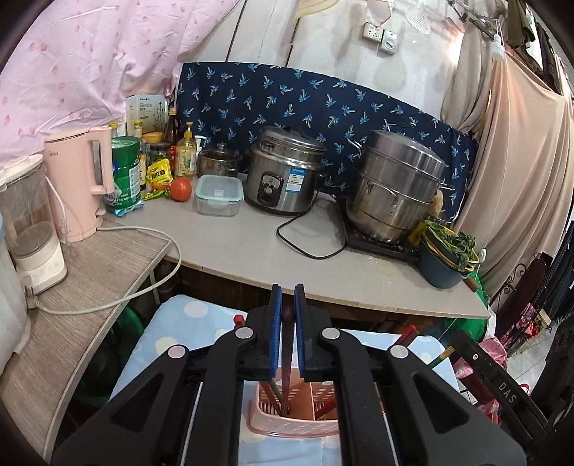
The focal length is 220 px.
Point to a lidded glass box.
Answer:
(219, 195)

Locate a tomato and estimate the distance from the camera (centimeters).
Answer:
(180, 189), 62.8 centimeters

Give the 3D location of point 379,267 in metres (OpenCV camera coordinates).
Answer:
(0.274, 0.104, 0.615)

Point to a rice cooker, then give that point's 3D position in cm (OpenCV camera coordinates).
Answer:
(283, 172), at (-1.2, -17.8, 64.1)

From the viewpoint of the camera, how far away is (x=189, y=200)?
0.669 metres

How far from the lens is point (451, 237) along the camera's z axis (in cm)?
55.1

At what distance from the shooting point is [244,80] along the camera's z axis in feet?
2.437

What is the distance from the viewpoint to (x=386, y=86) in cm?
79.0

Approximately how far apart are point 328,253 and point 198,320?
384mm

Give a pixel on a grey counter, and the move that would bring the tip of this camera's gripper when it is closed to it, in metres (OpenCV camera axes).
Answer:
(250,251), offset (-0.091, 0.011, 0.407)

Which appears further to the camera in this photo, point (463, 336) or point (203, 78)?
point (203, 78)

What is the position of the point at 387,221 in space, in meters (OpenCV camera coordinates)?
(0.293, -0.032, 0.605)

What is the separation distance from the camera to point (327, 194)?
3.401 feet

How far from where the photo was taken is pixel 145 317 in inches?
19.57

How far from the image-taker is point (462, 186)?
0.775 meters

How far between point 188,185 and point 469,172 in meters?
1.201

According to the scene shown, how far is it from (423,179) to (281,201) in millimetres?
433

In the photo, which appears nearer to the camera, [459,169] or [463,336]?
[463,336]

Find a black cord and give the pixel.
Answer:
(319, 257)

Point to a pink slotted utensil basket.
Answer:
(287, 429)

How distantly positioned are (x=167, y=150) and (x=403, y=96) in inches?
41.50

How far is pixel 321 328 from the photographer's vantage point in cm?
8.3

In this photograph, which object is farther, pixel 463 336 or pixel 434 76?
pixel 434 76
